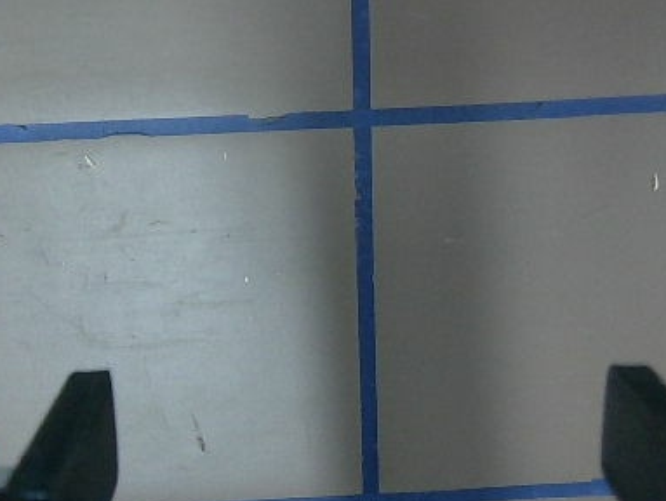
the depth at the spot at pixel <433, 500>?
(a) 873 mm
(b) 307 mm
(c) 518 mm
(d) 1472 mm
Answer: (c) 518 mm
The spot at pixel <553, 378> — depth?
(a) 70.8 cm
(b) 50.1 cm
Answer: (b) 50.1 cm
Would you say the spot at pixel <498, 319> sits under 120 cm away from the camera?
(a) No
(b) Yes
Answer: (b) Yes
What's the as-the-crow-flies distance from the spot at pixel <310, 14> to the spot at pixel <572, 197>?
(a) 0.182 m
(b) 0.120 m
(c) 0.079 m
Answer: (a) 0.182 m
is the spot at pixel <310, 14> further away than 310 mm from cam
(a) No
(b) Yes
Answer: (b) Yes
